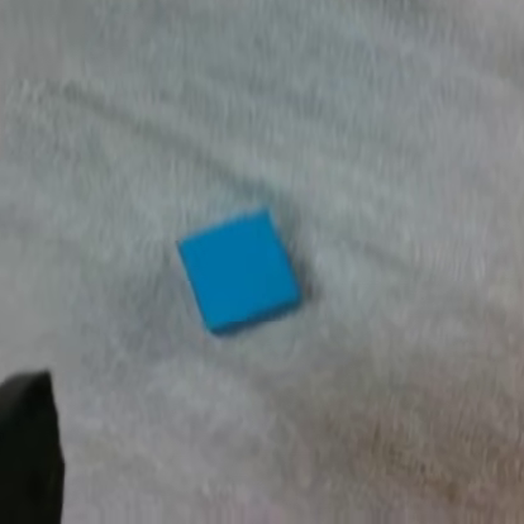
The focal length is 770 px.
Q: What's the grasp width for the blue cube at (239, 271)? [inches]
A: Just about 1.6 inches.
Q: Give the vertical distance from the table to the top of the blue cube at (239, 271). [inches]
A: Its top is 1.4 inches up.
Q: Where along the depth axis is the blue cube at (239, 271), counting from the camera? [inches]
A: Maybe 12.1 inches.
